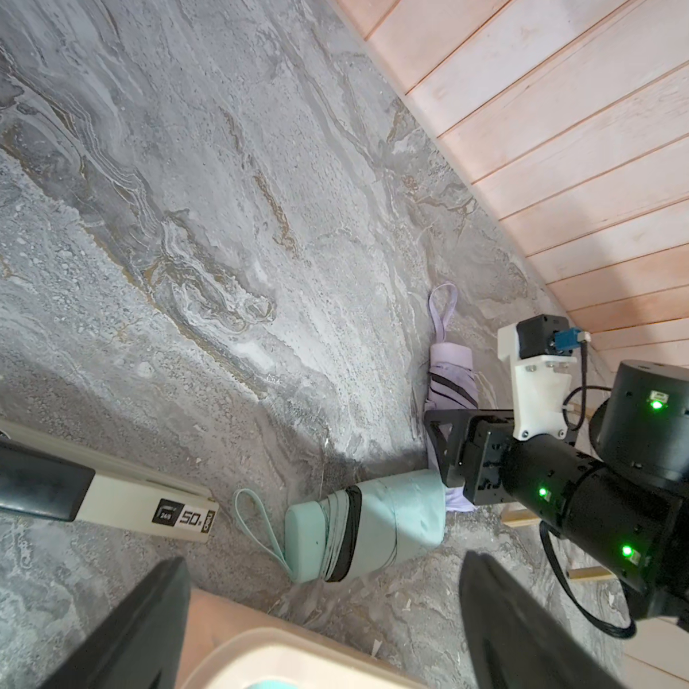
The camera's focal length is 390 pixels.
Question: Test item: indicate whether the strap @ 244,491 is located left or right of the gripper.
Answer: Going by the photo, left.

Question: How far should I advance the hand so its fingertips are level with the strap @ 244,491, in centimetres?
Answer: Approximately 15.5 centimetres.

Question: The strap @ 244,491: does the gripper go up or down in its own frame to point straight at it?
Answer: Go down.

